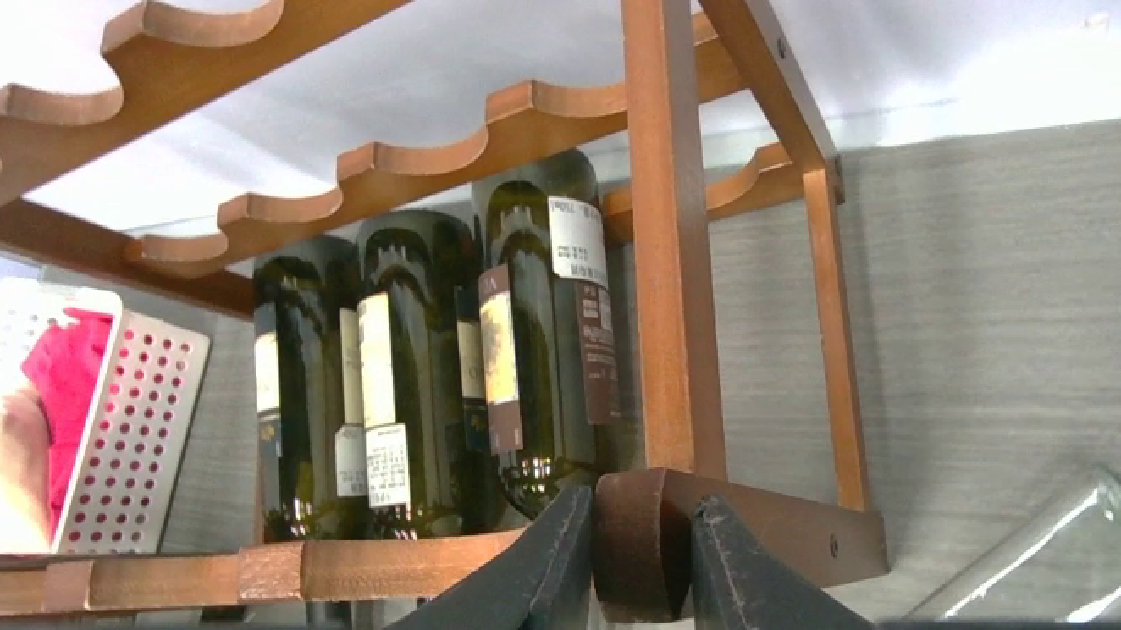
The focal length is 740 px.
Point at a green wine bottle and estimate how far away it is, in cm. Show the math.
Position in the image: (549, 359)
Opposite edges: (484, 339), (610, 329)
Size in the image = sqrt((610 - 484)^2 + (339 - 329)^2) = 126 px
Real size: about 7.1 cm
Distance = focal length * real size / size in the image = 740 * 7.1 / 126 = 41.7 cm
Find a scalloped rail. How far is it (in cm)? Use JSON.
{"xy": [185, 55], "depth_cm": 27.9}
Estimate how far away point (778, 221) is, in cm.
42.8
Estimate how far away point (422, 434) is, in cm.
42.9
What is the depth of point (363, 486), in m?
0.46
